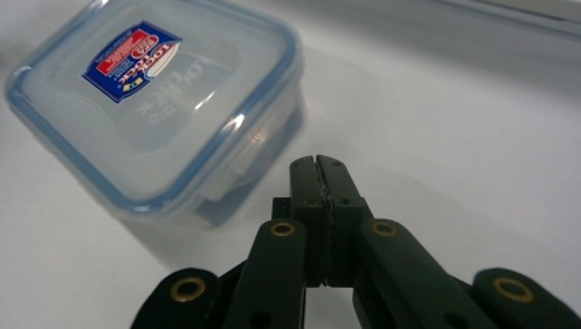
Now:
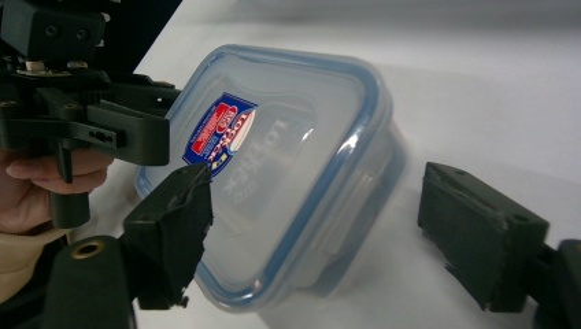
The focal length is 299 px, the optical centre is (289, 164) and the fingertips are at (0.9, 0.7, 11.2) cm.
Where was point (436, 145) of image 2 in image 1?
[326, 114]
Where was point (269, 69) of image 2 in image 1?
[197, 11]
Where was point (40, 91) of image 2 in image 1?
out of view
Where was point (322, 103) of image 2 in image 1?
[246, 50]
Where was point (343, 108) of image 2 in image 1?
[264, 59]
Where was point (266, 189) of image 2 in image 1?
[183, 114]
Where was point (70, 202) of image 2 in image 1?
out of view
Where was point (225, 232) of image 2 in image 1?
[134, 148]
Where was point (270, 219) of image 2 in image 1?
[185, 139]
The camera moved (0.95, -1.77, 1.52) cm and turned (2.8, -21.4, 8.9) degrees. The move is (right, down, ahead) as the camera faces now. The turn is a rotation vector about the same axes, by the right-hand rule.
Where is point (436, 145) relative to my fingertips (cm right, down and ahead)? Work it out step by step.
In image 1: (326, 114)
Lens distortion: small
Corrected for the turn = (326, 114) rotated by (-2.8, 21.4, -8.9) degrees = (441, 109)
Disparity in y = 109 − 145 = -36 px
Pixels from centre = 109 − 164 = -55 px
Depth = (focal length × move down − pixels from centre × move ahead) / disparity = (299 × (-1.77) − (-55) × 1.52) / (-36) = (-529.23 − (-83.6)) / (-36) = -445.63 / (-36) = 12.4 cm
Right of the camera = (x − centre x) × depth / focal length = (436 − 289) × 12.4 / 299 = 6.1 cm
Down from the camera = (y − centre y) × depth / focal length = (145 − 164) × 12.4 / 299 = -0.8 cm
Offset = (right, down, depth) − fingertips = (6.1, -0.8, 12.4) − (0.9, 0.7, 11.2) = (5.2, -1.5, 1.2) cm
If I closed now, would that point be between the fingertips? no
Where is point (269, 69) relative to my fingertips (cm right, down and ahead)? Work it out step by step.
In image 1: (197, 11)
Lens distortion: small
Corrected for the turn = (197, 11) rotated by (-2.8, 21.4, -8.9) degrees = (292, 43)
Disparity in y = 43 − 69 = -26 px
Pixels from centre = 43 − 164 = -121 px
Depth = (focal length × move down − pixels from centre × move ahead) / disparity = (299 × (-1.77) − (-121) × 1.52) / (-26) = (-529.23 − (-183.92)) / (-26) = -345.31 / (-26) = 13.3 cm
Right of the camera = (x − centre x) × depth / focal length = (269 − 289) × 13.3 / 299 = -0.9 cm
Down from the camera = (y − centre y) × depth / focal length = (69 − 164) × 13.3 / 299 = -4.2 cm
Offset = (right, down, depth) − fingertips = (-0.9, -4.2, 13.3) − (0.9, 0.7, 11.2) = (-1.8, -4.9, 2.1) cm
If I closed now, would that point be between the fingertips? no
